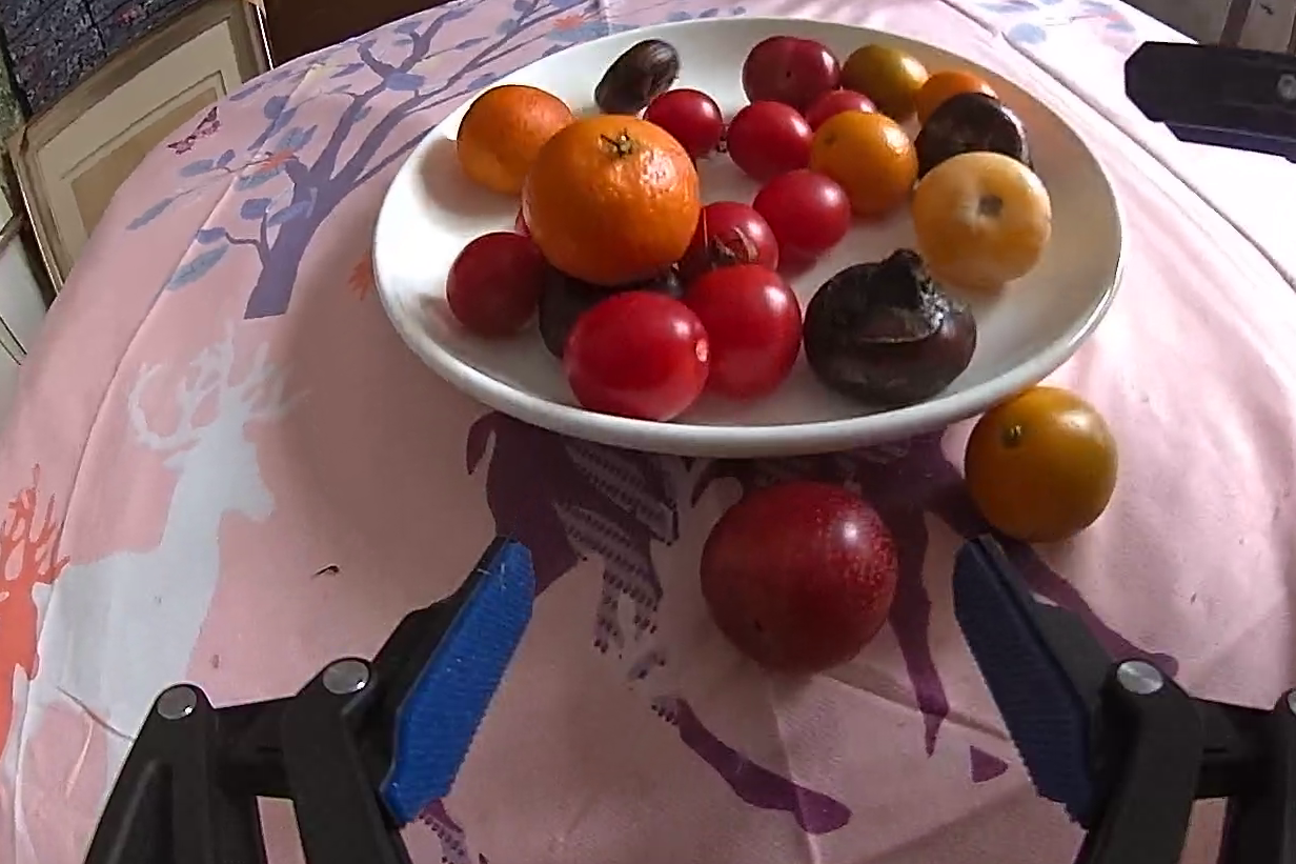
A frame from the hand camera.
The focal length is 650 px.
Between the claim that the red plum is further left than the yellow-orange fruit near column 1041, row 463 and the claim that the yellow-orange fruit near column 1041, row 463 is further left than the red plum, which is correct, the first claim or the second claim?

the first claim

Which arrow key, right or left, moves a cursor on this image from the red plum toward the yellow-orange fruit near column 1041, row 463?

right

